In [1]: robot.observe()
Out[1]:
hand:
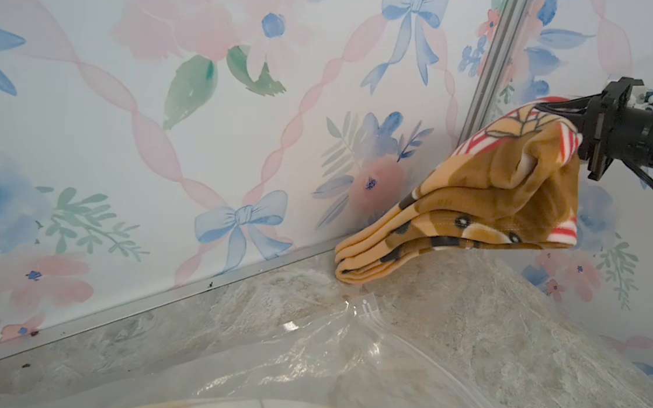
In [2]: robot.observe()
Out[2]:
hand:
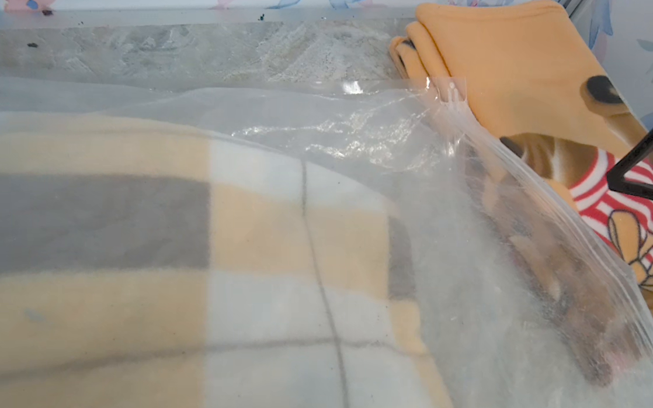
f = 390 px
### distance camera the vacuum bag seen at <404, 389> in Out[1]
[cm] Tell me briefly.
Somewhere near 50 cm.

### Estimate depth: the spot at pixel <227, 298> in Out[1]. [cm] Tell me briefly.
The camera is 59 cm from the spot at pixel <227, 298> in Out[1].

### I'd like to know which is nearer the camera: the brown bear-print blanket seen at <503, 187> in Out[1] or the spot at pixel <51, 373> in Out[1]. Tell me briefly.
The brown bear-print blanket seen at <503, 187> in Out[1] is the nearer one.

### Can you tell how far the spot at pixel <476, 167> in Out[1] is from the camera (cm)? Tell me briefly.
It's about 43 cm away.

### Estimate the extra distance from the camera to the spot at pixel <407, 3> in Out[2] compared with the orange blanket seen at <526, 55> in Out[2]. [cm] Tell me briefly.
9 cm farther.

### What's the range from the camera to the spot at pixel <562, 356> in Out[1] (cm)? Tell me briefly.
Maybe 57 cm.

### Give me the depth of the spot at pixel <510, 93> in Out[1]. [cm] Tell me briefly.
Roughly 77 cm.

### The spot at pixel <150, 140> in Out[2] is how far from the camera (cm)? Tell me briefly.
The depth is 24 cm.

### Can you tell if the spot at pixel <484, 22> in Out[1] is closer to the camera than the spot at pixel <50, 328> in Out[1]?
no

